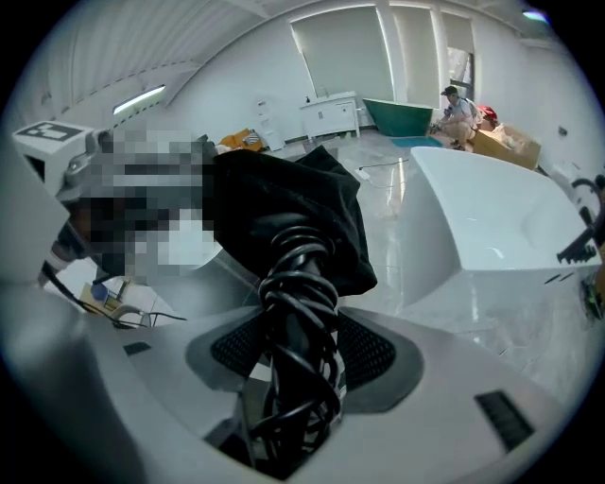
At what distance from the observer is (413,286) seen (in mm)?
578

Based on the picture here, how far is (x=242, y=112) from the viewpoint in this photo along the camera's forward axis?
2.585 m

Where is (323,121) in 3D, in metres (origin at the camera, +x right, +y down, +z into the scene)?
(0.402, -2.200, 2.214)

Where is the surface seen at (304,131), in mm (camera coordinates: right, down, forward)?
(57, -2475, 2848)

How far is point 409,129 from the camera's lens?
1.733 meters

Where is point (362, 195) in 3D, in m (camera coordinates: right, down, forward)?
(0.594, -0.427, 1.311)

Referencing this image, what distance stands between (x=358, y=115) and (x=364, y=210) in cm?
256.9

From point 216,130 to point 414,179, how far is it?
455.9cm

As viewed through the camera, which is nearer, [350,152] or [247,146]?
[350,152]

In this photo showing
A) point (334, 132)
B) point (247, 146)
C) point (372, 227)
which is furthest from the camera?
point (247, 146)

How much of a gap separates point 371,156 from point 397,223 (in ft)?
4.194

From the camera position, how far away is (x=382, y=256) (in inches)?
35.36

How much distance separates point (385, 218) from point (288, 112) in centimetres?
316.4

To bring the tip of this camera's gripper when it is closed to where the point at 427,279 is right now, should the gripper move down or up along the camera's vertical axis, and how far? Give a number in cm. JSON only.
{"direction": "down", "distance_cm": 10.7}

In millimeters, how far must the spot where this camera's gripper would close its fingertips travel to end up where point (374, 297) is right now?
849

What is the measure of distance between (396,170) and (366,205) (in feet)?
2.422

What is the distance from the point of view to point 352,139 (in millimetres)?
2279

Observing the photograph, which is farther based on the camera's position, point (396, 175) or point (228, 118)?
point (228, 118)

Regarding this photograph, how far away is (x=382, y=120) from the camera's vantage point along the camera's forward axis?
1.847 m

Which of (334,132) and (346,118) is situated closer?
(346,118)

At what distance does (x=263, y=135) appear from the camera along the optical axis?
2840mm

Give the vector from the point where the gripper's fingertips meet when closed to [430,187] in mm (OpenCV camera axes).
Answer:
(505, -250, 316)

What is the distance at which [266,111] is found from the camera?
239.1 centimetres

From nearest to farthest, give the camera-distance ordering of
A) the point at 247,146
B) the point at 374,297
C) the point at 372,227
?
the point at 374,297
the point at 372,227
the point at 247,146

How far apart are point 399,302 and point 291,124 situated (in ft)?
12.210

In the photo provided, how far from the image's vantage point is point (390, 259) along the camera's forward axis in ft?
2.838

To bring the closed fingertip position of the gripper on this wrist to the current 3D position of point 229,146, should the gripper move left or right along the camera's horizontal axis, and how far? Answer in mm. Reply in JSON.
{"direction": "left", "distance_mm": 1849}
